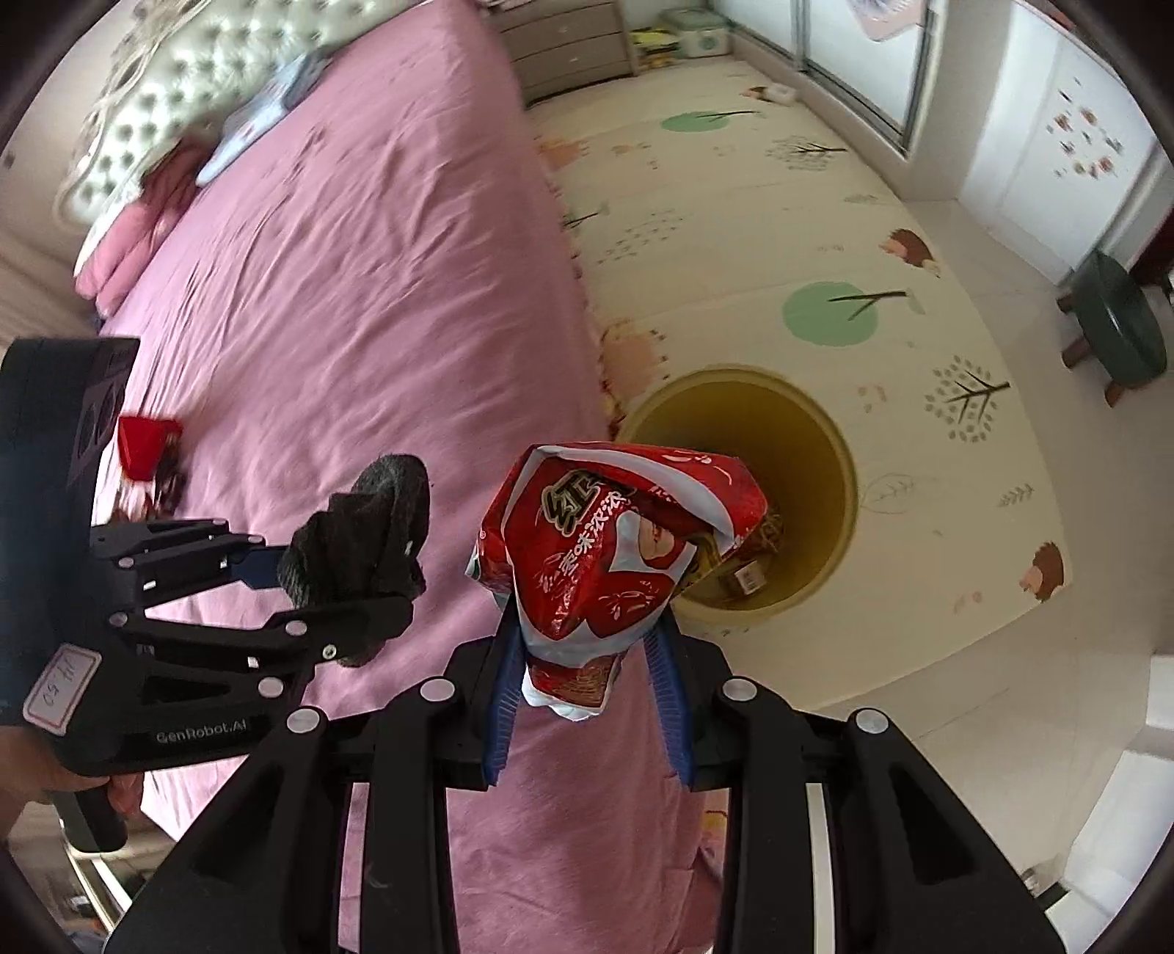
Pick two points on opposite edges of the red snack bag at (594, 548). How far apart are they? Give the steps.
Actual size ~ 5.0 cm
Edges: (508, 476), (664, 606)
Size in the image = sqrt((664 - 508)**2 + (606 - 476)**2) = 203 px
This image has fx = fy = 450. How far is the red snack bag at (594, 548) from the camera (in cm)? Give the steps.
Depth = focal length * actual size / size in the image = 450 * 5.0 / 203 = 11.1 cm
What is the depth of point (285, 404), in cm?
33.0
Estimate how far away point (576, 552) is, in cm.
10.4
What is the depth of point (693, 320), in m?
0.814
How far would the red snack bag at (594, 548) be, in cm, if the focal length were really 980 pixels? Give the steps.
Depth = focal length * actual size / size in the image = 980 * 5.0 / 203 = 24.1 cm
